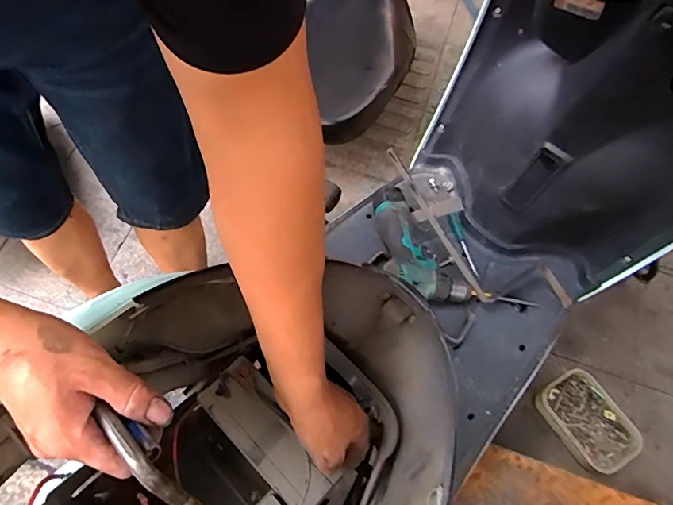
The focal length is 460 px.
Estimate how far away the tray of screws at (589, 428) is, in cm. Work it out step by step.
Edge pixels: (553, 380), (625, 466)
Actual size ≈ 23.0 cm
Size in the image = √((625 - 553)² + (466 - 380)²) = 112 px
Distance from the camera = focal length · actual size / size in the image = 460 · 23.0 / 112 = 94.5 cm
